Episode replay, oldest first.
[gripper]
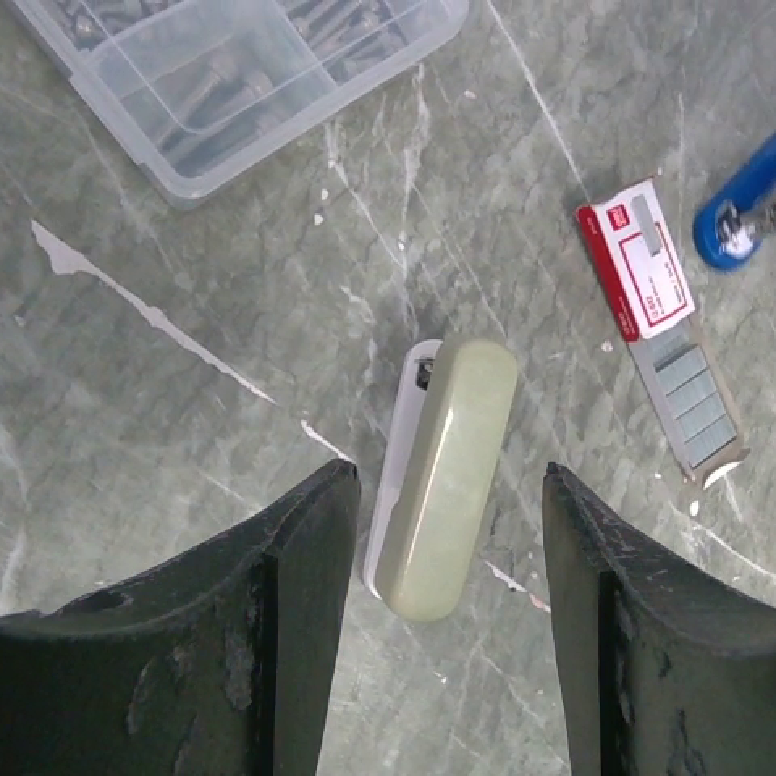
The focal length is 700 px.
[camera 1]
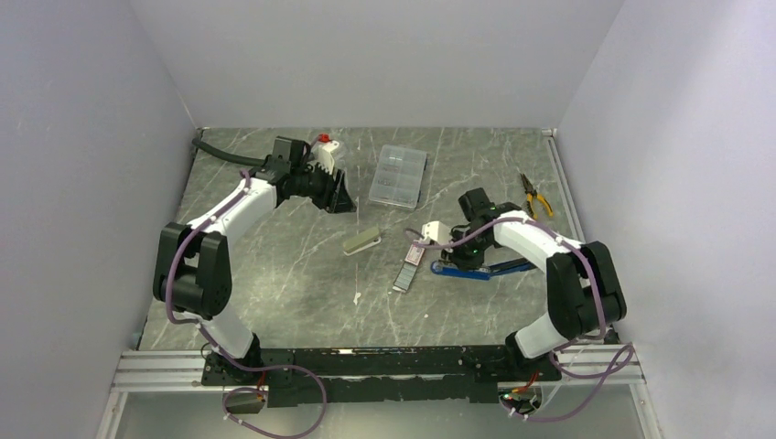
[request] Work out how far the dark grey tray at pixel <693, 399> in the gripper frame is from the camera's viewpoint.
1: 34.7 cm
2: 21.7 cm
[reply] 1
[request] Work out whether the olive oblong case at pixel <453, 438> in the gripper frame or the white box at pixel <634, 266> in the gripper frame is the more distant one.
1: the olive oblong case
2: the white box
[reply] 2
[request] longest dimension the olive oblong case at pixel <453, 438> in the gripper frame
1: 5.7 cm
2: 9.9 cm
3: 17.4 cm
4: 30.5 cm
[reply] 2
